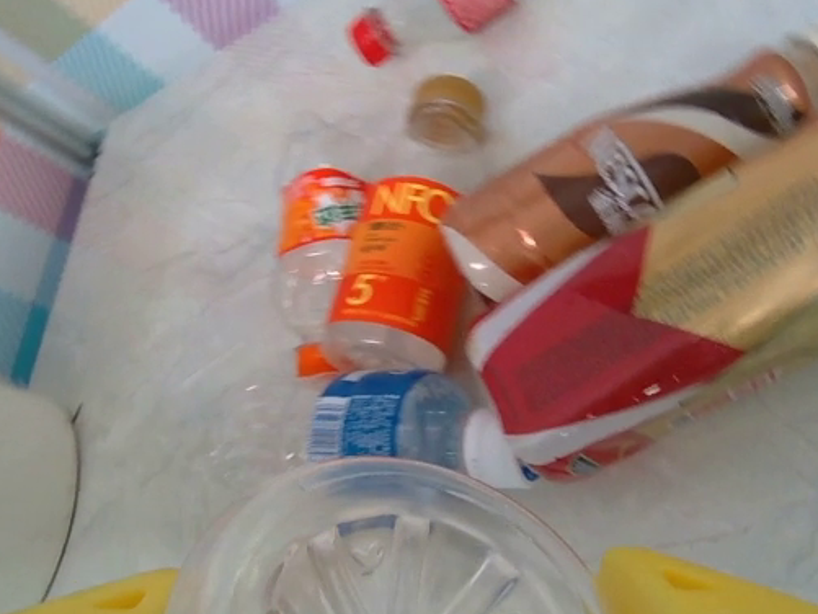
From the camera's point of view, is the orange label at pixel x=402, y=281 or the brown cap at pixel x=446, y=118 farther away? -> The brown cap.
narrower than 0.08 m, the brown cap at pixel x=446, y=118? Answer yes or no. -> Yes.
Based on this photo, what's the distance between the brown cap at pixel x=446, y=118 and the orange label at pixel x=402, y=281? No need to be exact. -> About 0.11 m.
